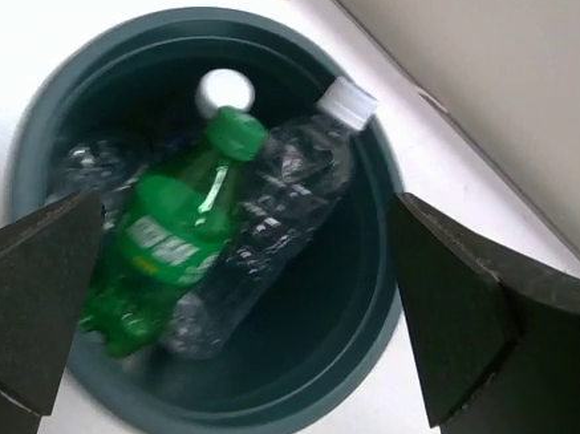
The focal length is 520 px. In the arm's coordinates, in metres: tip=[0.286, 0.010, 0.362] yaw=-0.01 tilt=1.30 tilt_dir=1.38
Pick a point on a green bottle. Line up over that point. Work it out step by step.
Green bottle: pixel (178, 224)
Where the gripper would land: (28, 290)
Error right in the image ≈ 0.037 m
Error up in the image ≈ 0.020 m
Image right, in the arm's axes = (cos(yaw), sin(yaw)) = (cos(-0.01), sin(-0.01)) = (1.000, -0.010)
Image up, in the arm's axes = (-sin(yaw), cos(yaw)) = (0.010, 1.000)
Move = error right × image right + error up × image up = 0.037 × (1.000, -0.010) + 0.020 × (0.010, 1.000) = (0.037, 0.020) m
Goal = tip + move = (0.286, 0.010) + (0.037, 0.020) = (0.323, 0.030) m
Distance to move = √(0.037² + 0.020²) = 0.042 m
Lined up to begin with (within 0.02 m)? 0.042 ≥ 0.02, so no
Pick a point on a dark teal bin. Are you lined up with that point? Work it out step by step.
Dark teal bin: pixel (316, 332)
Where the gripper would land: (28, 290)
Error right in the image ≈ 0.141 m
Error up in the image ≈ -0.033 m
Image right, in the arm's axes = (cos(yaw), sin(yaw)) = (cos(-0.01), sin(-0.01)) = (1.000, -0.010)
Image up, in the arm's axes = (-sin(yaw), cos(yaw)) = (0.010, 1.000)
Move = error right × image right + error up × image up = 0.141 × (1.000, -0.010) + (-0.033) × (0.010, 1.000) = (0.141, -0.034) m
Goal = tip + move = (0.286, 0.010) + (0.141, -0.034) = (0.427, -0.024) m
Distance to move = √(0.141² + (-0.034)²) = 0.145 m
Lined up (within 0.02 m)? 0.145 ≥ 0.02, so no
